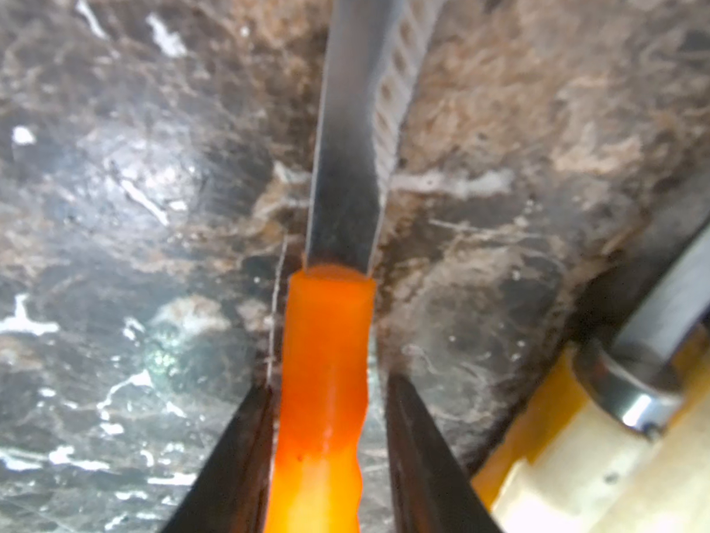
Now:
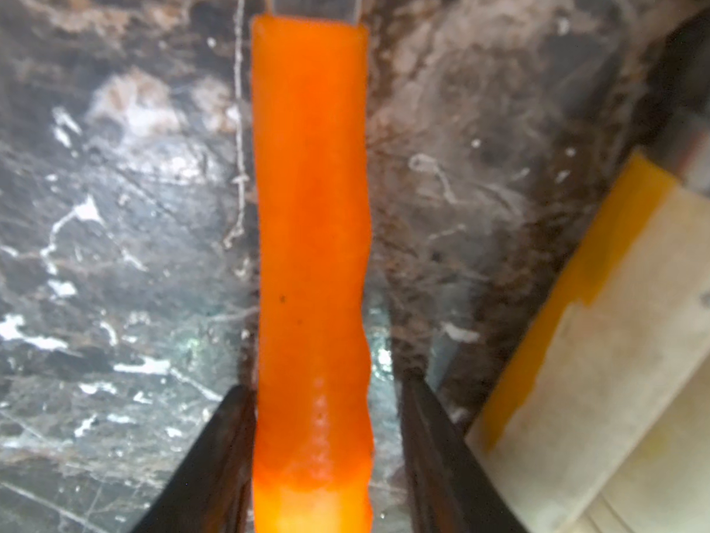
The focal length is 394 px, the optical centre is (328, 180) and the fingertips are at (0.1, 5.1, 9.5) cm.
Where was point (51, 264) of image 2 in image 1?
[104, 413]
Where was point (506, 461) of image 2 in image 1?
out of view
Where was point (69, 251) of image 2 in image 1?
[121, 404]
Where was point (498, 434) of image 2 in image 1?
out of view
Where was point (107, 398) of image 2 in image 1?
[139, 502]
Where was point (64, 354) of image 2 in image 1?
[105, 472]
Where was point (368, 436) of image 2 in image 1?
out of view
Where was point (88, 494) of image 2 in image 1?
out of view
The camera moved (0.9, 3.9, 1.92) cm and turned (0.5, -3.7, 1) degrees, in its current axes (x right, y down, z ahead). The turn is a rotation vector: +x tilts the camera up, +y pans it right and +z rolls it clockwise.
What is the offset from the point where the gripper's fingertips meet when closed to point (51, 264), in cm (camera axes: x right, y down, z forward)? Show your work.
Match in image 1: (104, 413)
Lens distortion: small, but non-square pixels can throw off triangulation
Depth by eye: about 8.0 cm
Right of the camera = (x - centre x) * depth / focal length = (51 - 328) * 8.0 / 394 = -5.6 cm
Down from the camera = (y - centre y) * depth / focal length = (264 - 180) * 8.0 / 394 = 1.7 cm
Offset = (right, down, depth) - fingertips = (-5.6, 1.7, 8.0) - (0.1, 5.1, 9.5) = (-5.7, -3.4, -1.5) cm
Would the fingertips close on that exact spot? no
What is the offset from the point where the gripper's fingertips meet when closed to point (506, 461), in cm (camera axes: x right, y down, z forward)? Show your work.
Match in image 1: out of view, so can't triangulate
Depth by eye: about 7.6 cm
Right of the camera: about 3.5 cm
Down from the camera: about 5.1 cm
Offset = (right, down, depth) - fingertips = (3.5, 5.1, 7.6) - (0.1, 5.1, 9.5) = (3.4, 0.0, -1.9) cm
Would the fingertips close on that exact spot? maybe
